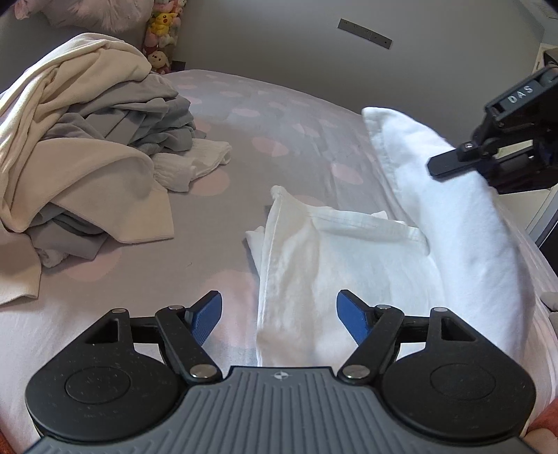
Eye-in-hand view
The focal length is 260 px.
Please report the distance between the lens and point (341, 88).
Measured from the camera, point (341, 88) is 68.6 inches away.

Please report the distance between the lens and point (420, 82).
Measured from the camera, point (420, 82) is 63.4 inches away.

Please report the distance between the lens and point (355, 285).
Measured from the camera, point (355, 285) is 9.6 inches away.

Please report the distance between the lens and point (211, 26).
Measured from the camera, point (211, 26) is 58.3 inches away.

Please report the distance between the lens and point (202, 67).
Measured from the camera, point (202, 67) is 67.0 inches away.

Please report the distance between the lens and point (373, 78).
Measured from the camera, point (373, 78) is 65.4 inches away.

